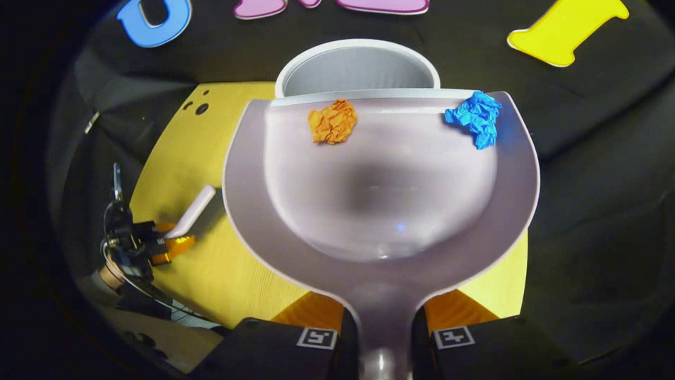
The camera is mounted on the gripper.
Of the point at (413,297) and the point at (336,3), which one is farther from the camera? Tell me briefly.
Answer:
The point at (336,3), it's more distant.
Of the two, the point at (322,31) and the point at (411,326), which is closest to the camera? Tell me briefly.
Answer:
Should be the point at (411,326).
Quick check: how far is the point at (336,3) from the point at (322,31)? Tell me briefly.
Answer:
Estimated: 3.4 inches.
